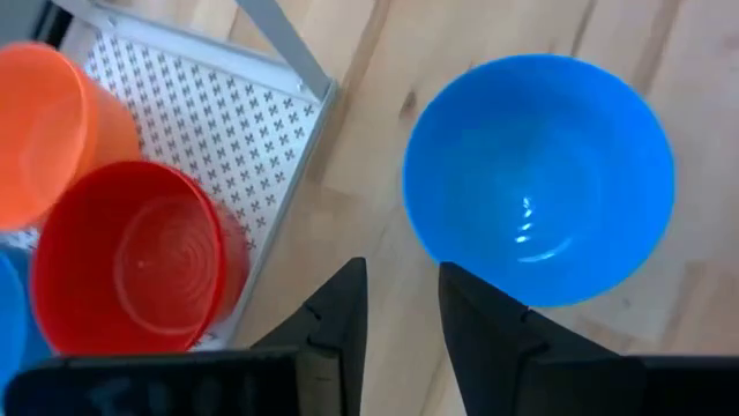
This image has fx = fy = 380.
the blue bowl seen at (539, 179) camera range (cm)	21.4
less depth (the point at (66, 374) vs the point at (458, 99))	point at (66, 374)
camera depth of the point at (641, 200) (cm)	17.4
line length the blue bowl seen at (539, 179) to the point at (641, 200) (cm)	5.2
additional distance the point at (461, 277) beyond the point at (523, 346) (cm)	3.0
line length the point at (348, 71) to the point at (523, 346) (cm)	22.2
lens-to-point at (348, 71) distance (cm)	24.7
